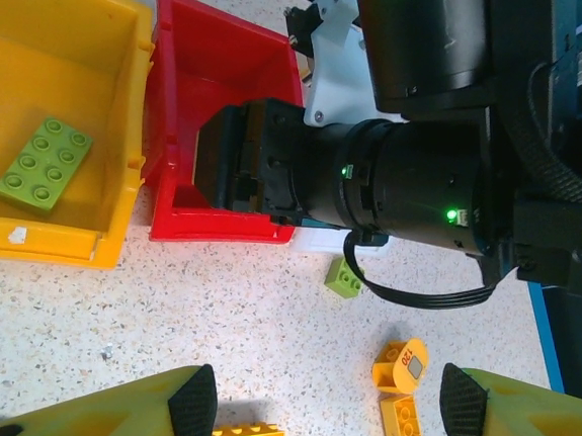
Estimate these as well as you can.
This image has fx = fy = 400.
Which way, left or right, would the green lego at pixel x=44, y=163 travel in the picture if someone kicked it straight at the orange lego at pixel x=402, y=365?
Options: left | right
right
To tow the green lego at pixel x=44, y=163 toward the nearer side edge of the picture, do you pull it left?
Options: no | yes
yes
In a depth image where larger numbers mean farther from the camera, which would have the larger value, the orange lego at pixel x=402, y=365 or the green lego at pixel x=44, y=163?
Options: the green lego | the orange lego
the orange lego
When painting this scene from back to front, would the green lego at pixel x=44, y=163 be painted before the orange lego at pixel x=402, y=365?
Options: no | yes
no
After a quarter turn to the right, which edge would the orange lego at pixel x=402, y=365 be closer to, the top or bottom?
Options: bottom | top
bottom
